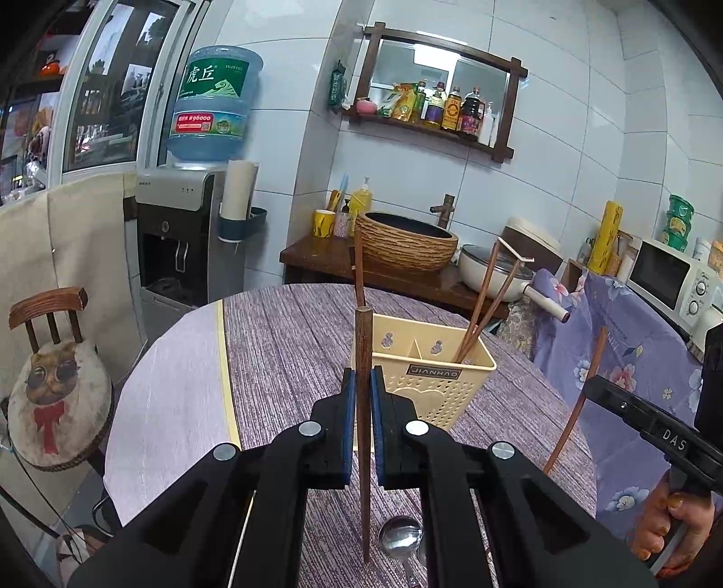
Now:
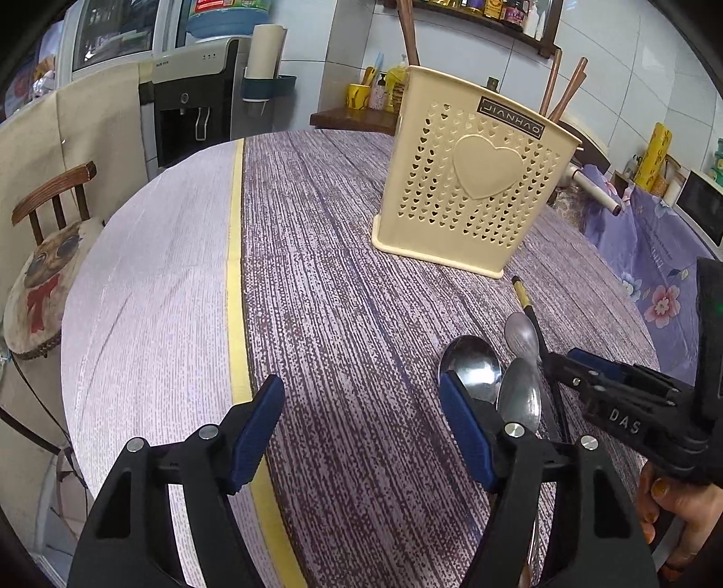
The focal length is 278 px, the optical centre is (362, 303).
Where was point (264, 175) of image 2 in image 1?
[246, 365]
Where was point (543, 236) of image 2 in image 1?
[484, 387]
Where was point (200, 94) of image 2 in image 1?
[180, 226]
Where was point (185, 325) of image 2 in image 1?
hidden
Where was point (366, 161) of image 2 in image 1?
[329, 335]
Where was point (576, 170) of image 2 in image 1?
[527, 285]
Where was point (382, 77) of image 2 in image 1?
[346, 203]
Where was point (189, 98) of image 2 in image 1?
[169, 227]
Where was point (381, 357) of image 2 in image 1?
[343, 530]
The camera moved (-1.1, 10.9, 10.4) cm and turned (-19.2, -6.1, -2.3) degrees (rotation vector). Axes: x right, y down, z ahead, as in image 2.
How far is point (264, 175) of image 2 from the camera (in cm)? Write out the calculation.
Match in image 1: (246, 365)
Lens distortion: too large to triangulate
Depth by eye ≈ 30.2 cm
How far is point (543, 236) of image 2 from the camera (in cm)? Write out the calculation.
Match in image 1: (484, 387)
Lens distortion: too large to triangulate
Depth by eye ≈ 35.0 cm
